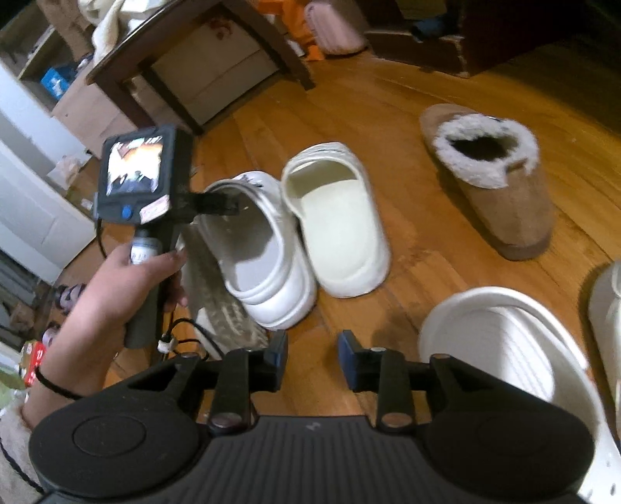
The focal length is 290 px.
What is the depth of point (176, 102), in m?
0.828
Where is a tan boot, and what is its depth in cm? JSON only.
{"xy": [505, 170], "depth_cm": 17.3}
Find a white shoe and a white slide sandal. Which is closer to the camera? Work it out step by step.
White shoe: pixel (326, 188), depth: about 35.1 cm
White slide sandal: pixel (522, 340), depth: about 15.0 cm
Compare the depths: 15.0 < 35.1
Answer: white slide sandal
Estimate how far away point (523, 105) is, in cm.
28.6
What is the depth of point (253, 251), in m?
0.310
